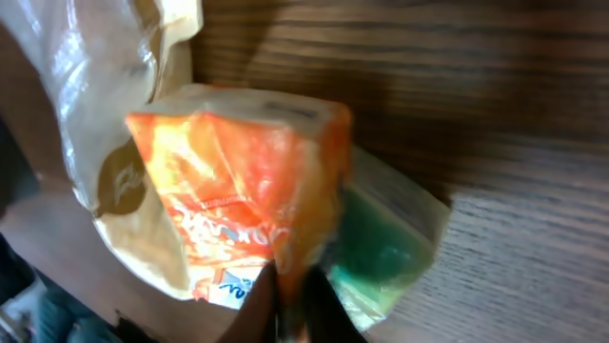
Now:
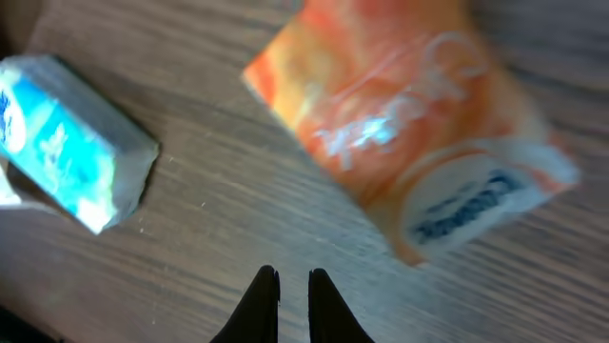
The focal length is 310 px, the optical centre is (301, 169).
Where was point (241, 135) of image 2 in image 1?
out of view
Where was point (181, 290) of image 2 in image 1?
out of view
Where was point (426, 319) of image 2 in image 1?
out of view
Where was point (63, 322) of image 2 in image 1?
out of view
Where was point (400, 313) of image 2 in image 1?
out of view
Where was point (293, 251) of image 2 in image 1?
out of view
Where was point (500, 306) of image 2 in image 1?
out of view
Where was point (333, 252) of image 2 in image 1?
out of view
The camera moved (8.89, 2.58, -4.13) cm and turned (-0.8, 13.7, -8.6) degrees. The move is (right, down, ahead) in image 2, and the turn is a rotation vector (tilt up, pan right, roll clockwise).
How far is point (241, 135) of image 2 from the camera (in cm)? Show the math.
In image 1: out of view, so can't triangulate
Depth by eye ≈ 12.7 cm
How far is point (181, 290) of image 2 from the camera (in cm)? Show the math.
In image 1: out of view, so can't triangulate
Depth by eye ≈ 18.8 cm
